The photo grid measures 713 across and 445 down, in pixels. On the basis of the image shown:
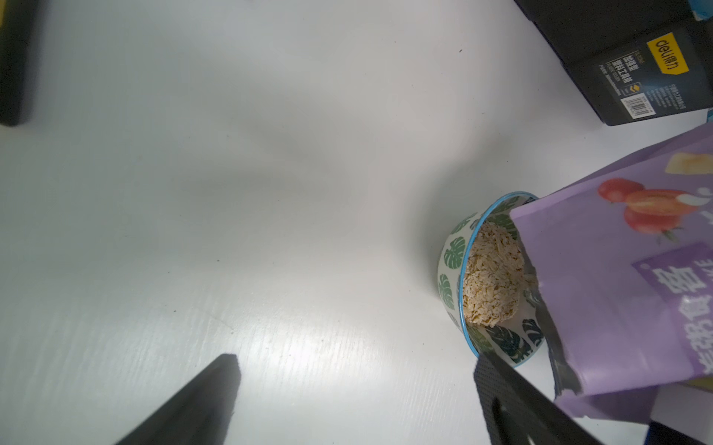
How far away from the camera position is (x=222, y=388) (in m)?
0.08

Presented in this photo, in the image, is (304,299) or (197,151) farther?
(304,299)

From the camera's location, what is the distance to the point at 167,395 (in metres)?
0.14

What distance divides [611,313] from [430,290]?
115 millimetres

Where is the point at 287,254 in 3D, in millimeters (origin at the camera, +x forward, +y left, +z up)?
(163, 45, -20)

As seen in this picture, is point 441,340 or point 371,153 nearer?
point 371,153

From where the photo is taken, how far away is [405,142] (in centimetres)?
19.9

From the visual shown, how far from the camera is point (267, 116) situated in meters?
0.15

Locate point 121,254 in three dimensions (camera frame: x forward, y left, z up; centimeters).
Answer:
(12.7, 12.0, -1.6)

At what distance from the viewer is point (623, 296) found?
0.12 metres

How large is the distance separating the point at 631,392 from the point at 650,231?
0.253 feet

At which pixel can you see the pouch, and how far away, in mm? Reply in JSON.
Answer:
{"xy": [617, 277], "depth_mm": 120}

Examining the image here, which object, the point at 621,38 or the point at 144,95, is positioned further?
the point at 621,38

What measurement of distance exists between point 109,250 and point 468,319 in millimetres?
243

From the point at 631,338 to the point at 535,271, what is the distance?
0.143 feet

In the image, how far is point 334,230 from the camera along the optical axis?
0.18 m

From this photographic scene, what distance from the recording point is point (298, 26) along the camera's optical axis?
0.16 m

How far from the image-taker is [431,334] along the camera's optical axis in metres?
0.22

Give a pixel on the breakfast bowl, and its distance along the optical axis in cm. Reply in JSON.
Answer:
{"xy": [452, 258], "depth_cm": 17.3}
